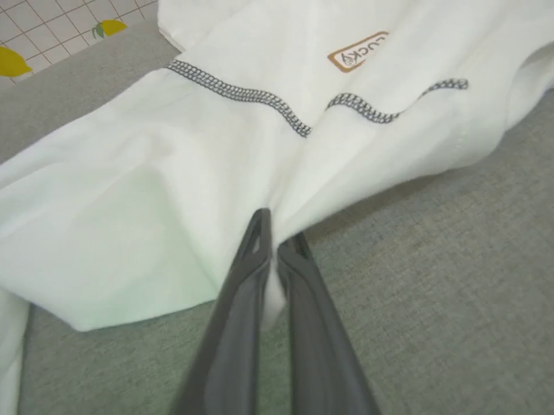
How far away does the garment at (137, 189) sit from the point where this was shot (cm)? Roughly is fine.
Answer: approx. 13 centimeters
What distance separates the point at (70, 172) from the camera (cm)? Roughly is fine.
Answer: approx. 14 centimeters
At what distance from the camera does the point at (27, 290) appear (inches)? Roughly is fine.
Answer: approx. 4 inches
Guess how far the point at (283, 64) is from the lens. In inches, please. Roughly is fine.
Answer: approx. 7 inches
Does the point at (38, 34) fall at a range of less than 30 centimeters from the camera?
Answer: no
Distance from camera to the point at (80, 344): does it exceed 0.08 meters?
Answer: yes
